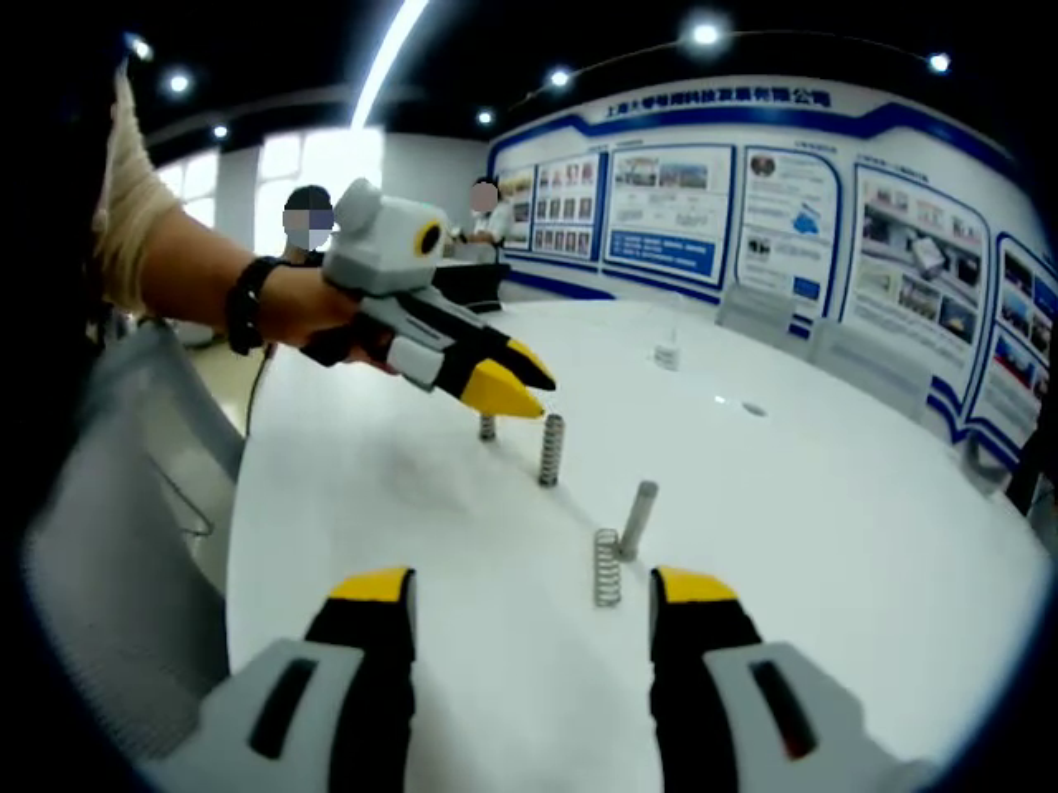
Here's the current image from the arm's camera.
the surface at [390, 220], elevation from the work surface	18.6 cm
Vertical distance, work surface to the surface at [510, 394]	8.5 cm
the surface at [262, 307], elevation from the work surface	13.7 cm
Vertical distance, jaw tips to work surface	5.9 cm
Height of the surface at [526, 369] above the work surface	8.2 cm
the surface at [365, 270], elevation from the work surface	15.6 cm
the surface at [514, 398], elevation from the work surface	8.3 cm
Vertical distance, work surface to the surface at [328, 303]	13.5 cm
